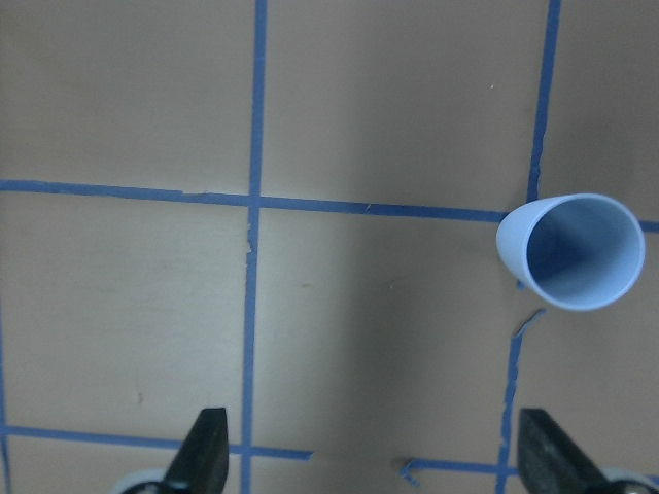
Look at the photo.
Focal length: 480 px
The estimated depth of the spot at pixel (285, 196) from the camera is 446 mm.
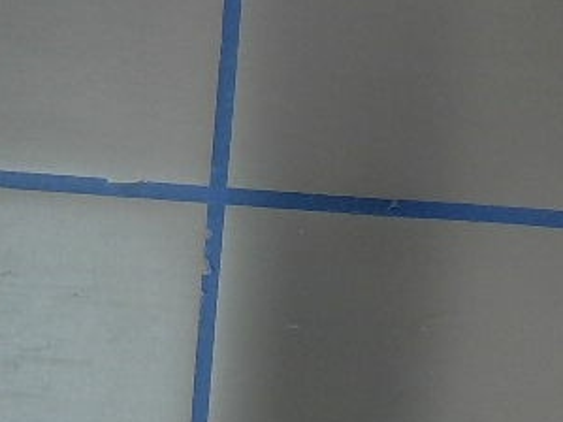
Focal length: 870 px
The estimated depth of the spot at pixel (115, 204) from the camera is 494 mm.
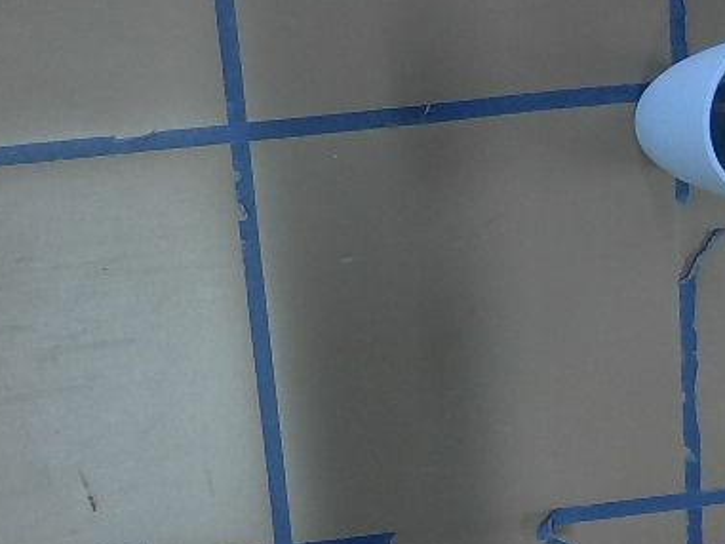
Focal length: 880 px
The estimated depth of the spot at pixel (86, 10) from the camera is 440 mm.
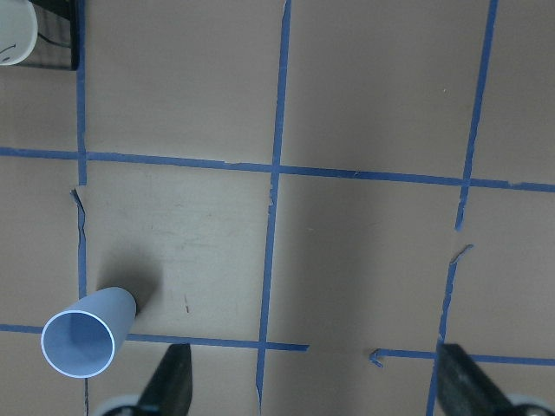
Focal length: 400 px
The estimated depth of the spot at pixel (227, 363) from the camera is 542 mm.
